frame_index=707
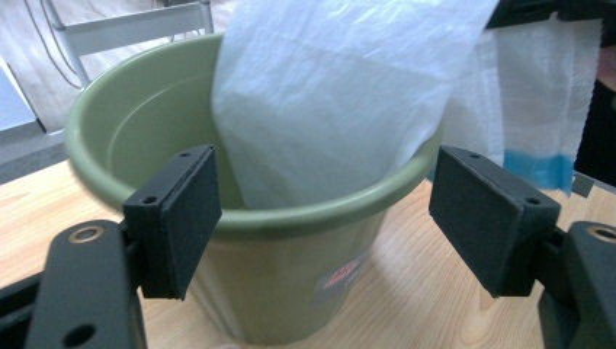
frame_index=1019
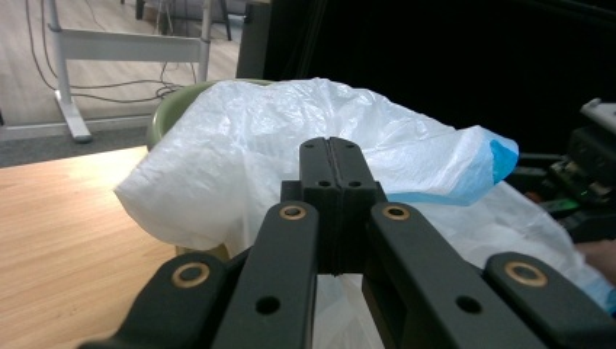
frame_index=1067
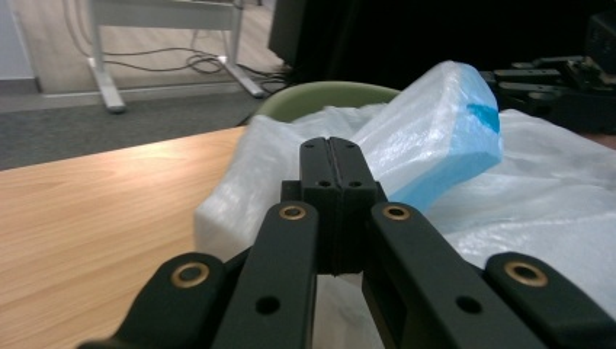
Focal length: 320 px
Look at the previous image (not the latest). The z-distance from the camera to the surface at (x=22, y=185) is 377 millimetres.
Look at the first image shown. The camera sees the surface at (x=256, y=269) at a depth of 163 millimetres.
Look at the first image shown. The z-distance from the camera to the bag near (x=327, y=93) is 191 millimetres.
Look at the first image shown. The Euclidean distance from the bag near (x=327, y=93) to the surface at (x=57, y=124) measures 1826 millimetres.
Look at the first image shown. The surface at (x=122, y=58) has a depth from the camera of 2108 millimetres.
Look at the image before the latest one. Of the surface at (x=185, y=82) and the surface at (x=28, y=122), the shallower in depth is the surface at (x=28, y=122).
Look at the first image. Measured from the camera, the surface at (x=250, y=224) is 126 millimetres away.
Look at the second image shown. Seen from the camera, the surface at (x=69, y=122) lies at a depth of 1468 millimetres.
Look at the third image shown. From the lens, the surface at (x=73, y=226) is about 310 millimetres away.
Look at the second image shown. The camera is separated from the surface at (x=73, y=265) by 311 millimetres.
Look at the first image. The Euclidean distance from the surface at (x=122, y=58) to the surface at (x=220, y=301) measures 2405 millimetres.
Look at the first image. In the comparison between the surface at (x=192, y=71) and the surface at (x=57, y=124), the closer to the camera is the surface at (x=192, y=71).
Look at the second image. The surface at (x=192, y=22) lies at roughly 2727 millimetres from the camera.
